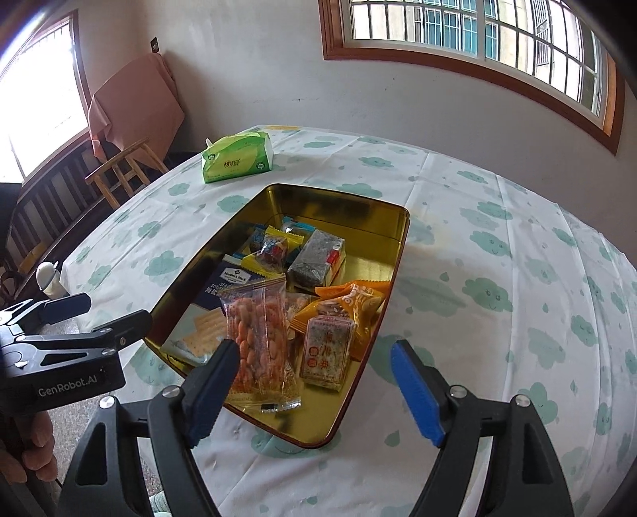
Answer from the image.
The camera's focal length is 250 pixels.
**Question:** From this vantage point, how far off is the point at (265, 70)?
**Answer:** 42.7in

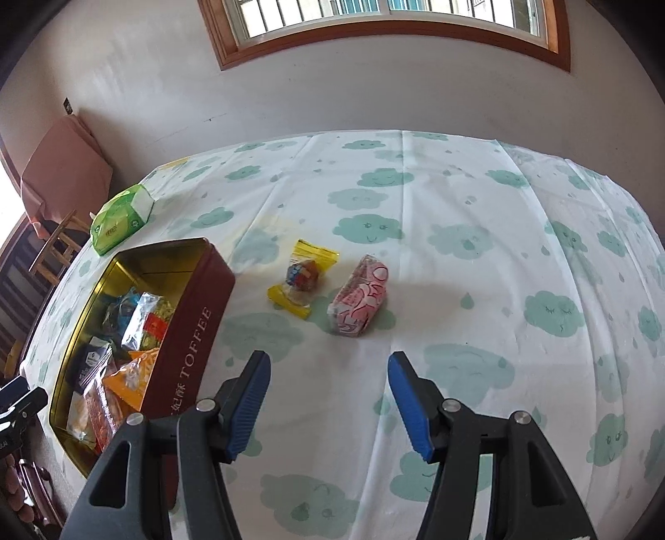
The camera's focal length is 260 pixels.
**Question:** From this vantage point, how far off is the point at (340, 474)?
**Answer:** 4.9in

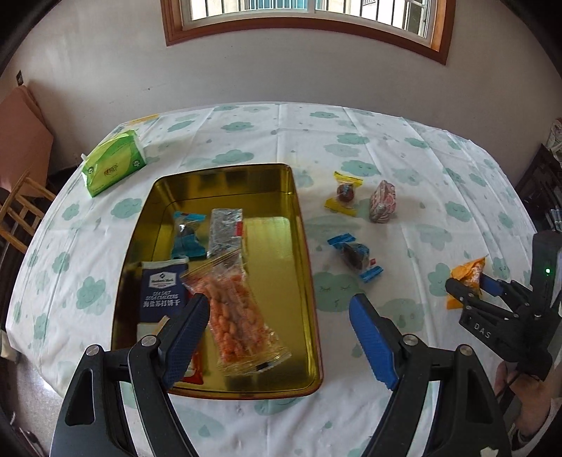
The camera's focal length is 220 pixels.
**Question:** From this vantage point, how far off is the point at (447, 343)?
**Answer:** 6.6in

